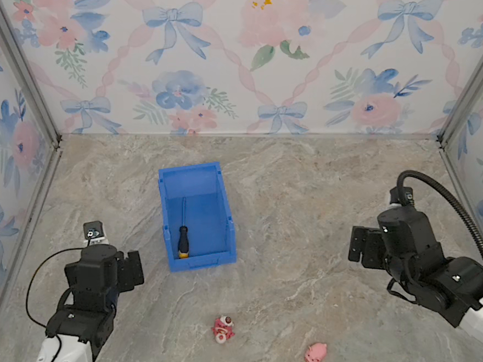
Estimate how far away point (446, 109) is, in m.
1.187
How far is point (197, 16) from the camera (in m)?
0.975
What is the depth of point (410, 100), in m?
1.161
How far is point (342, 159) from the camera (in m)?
1.174
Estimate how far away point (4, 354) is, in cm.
84.4
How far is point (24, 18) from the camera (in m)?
0.967
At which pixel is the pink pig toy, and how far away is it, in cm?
(315, 354), 82.3 cm
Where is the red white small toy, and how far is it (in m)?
(223, 330), 0.829 m
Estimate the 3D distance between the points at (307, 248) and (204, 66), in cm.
53.5
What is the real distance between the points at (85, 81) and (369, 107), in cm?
80.1
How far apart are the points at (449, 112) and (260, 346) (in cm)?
86.0
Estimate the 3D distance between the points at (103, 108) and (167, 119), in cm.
18.5
